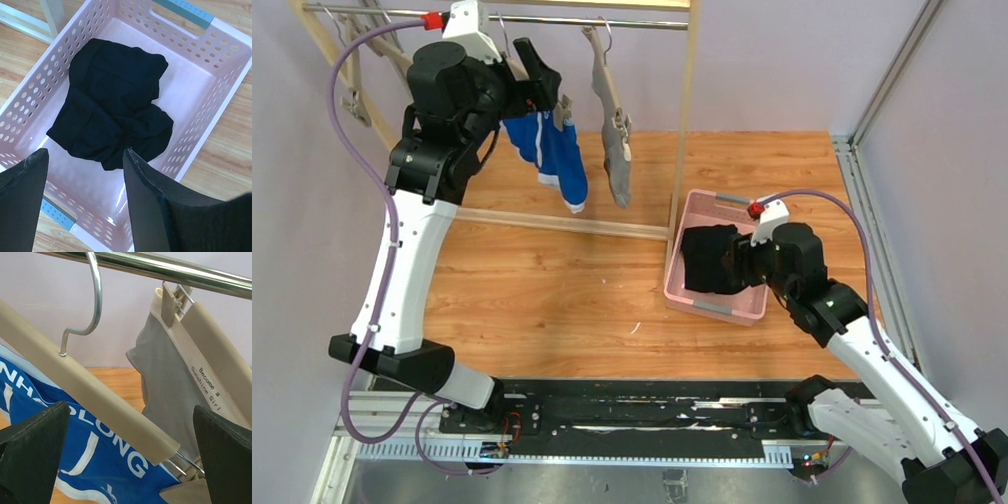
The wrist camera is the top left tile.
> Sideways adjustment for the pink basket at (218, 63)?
right by 177 millimeters
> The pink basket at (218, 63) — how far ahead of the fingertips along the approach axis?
around 186 millimeters
